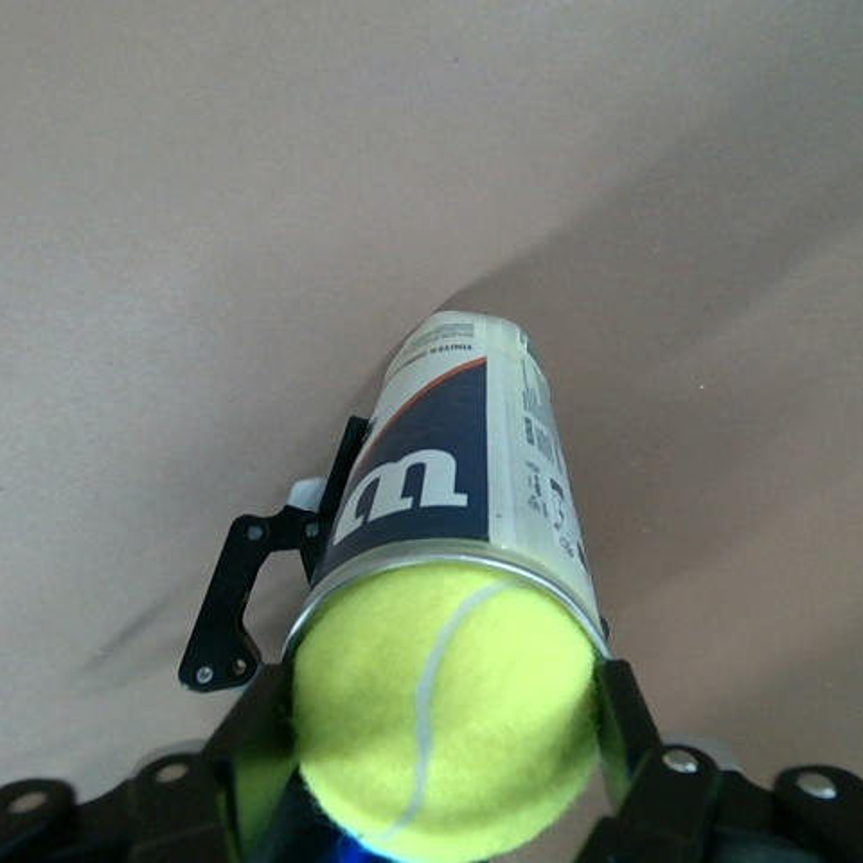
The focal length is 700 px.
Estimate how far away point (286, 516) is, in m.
0.234
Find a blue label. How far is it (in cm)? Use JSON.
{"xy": [418, 486], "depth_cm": 15.9}
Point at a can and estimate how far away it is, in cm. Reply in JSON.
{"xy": [457, 477], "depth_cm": 16.1}
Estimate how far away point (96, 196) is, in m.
0.291
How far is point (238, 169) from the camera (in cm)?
29.2
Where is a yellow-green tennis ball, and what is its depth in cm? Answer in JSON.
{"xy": [444, 718], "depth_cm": 12.4}
